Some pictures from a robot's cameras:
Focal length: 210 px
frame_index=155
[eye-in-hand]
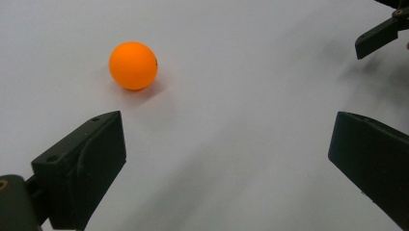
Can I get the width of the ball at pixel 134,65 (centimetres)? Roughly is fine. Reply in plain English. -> Around 4 centimetres, I'd say.
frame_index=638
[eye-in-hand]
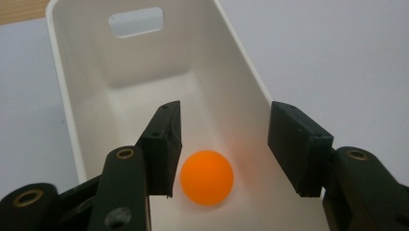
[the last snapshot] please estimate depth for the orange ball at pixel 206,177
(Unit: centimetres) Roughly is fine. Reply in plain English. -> Depth: 17 centimetres.
